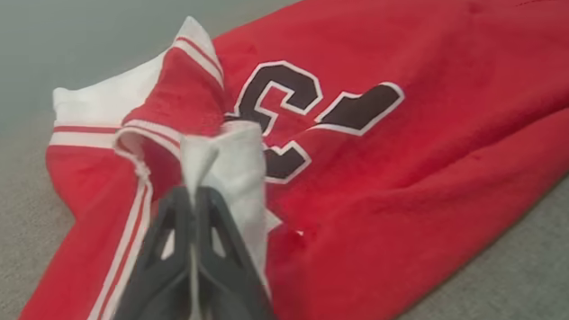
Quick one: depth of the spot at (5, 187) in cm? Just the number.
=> 26.9
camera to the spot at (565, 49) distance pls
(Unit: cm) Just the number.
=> 24.3
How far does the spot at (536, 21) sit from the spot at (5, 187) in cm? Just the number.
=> 32.8
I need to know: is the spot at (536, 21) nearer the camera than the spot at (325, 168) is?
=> No
